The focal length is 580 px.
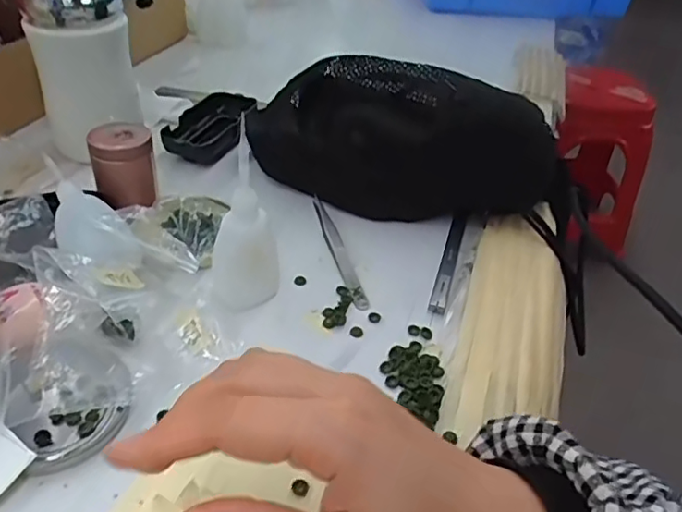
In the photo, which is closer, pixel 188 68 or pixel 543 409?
pixel 543 409

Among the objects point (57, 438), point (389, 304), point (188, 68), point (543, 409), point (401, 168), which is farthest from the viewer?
point (188, 68)

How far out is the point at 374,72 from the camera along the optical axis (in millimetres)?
483

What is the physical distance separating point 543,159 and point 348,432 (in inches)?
13.77

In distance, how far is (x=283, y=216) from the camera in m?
0.474

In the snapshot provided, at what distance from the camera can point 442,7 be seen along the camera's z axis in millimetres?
1068

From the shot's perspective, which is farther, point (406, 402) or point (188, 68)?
point (188, 68)

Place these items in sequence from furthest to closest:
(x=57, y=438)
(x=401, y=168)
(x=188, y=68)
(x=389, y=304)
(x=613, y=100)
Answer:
1. (x=613, y=100)
2. (x=188, y=68)
3. (x=401, y=168)
4. (x=389, y=304)
5. (x=57, y=438)

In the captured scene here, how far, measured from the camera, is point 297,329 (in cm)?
37.1

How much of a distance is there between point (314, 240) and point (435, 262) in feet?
0.303

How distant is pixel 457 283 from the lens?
416 mm

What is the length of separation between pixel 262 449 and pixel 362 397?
38 mm

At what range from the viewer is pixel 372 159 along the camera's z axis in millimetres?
450

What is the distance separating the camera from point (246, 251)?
1.189 feet

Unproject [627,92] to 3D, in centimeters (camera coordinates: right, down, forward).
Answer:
(82.8, -47.2, 168.5)

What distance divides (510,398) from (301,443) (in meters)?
0.187

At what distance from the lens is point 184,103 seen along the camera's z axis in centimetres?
58.6

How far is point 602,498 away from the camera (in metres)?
0.212

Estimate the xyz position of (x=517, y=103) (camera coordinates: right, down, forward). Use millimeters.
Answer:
(131, -113, 431)

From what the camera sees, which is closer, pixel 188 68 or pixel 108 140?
pixel 108 140

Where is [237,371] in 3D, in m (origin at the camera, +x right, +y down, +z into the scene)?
(-0.038, 0.042, 0.212)

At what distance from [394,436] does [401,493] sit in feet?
0.057

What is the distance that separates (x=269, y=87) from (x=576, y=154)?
124.4 cm
